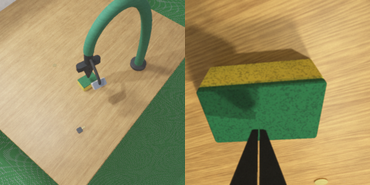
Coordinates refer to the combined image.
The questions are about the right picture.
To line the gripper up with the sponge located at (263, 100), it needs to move 0.3 cm right.
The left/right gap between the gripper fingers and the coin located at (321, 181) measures 10.9 cm right.
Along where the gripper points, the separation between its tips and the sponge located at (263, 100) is 1.4 cm.
